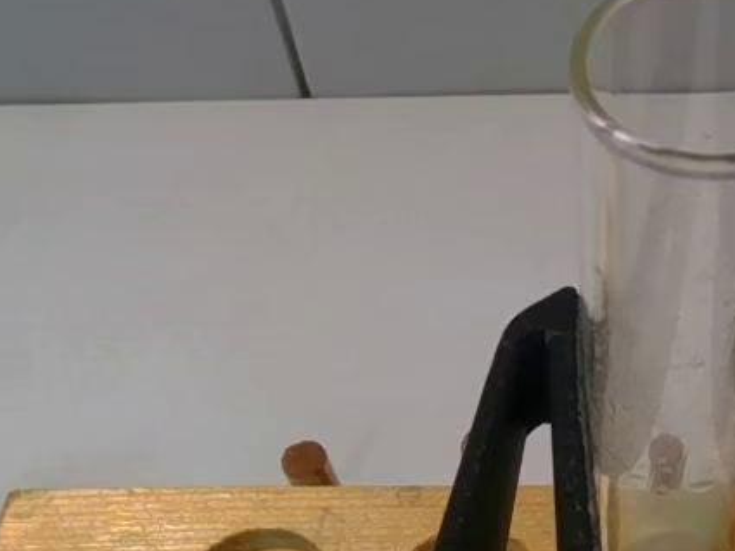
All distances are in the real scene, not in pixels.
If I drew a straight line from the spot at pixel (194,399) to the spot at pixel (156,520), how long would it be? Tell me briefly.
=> Around 5.0 in.
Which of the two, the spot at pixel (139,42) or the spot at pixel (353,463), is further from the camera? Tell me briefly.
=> The spot at pixel (139,42) is the more distant one.
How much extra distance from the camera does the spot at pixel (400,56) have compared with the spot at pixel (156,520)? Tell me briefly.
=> It's 6.9 in deeper.
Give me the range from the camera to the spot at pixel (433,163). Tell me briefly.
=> It's about 13.3 in away.
